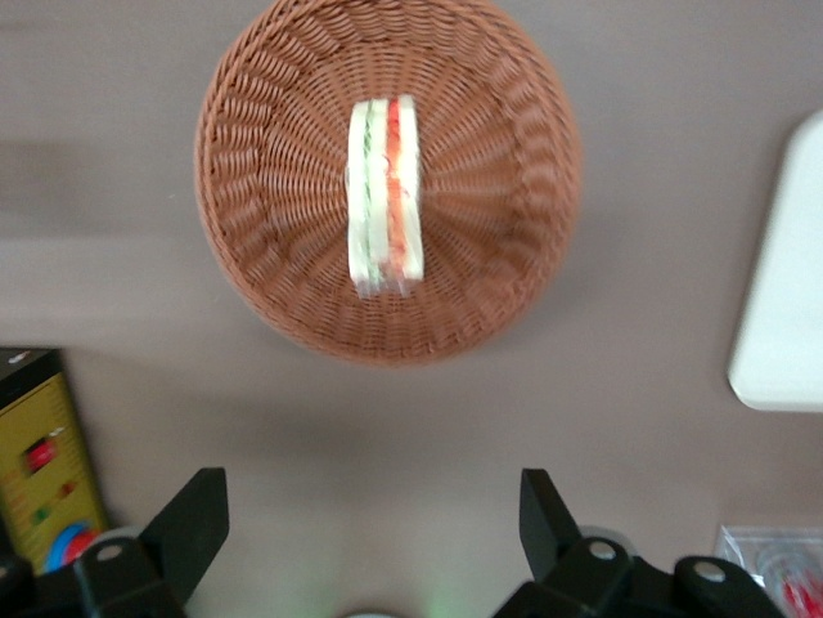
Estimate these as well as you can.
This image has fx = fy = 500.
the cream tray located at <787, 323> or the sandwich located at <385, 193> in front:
the sandwich
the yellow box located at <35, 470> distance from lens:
18.2 inches
